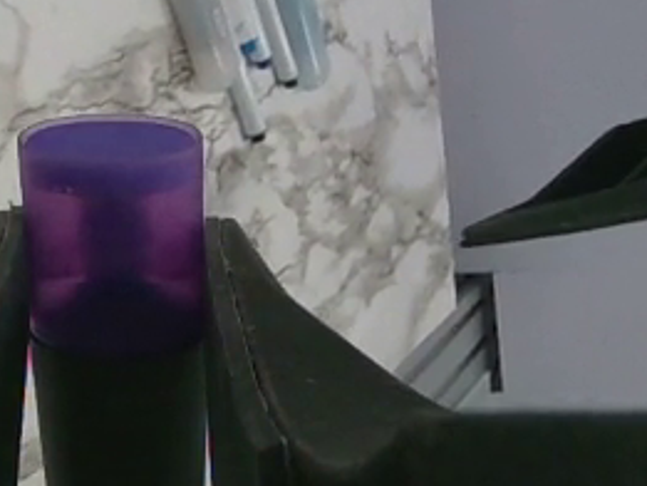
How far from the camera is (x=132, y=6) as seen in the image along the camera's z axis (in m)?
0.36

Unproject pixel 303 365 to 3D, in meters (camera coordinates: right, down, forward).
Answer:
(-0.002, 0.011, 0.092)

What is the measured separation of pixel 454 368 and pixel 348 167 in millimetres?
224

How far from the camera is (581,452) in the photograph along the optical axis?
0.04 meters

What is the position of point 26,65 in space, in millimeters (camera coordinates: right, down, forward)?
(-97, -58, 305)

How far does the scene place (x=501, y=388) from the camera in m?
0.79

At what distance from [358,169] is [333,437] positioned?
1.605 feet

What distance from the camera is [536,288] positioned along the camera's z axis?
761 millimetres

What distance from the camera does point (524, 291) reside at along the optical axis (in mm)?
765

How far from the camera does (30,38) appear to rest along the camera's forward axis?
1.006 ft

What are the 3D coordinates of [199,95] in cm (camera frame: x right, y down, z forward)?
(-5.2, -6.2, 40.4)

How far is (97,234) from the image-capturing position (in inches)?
5.26

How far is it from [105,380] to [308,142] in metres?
0.37

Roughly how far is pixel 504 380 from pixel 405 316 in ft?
0.61

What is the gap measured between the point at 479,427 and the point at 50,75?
0.993 ft

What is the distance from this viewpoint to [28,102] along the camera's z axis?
12.09 inches

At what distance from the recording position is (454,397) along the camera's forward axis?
71.5 centimetres

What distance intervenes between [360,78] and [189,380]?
1.413 feet
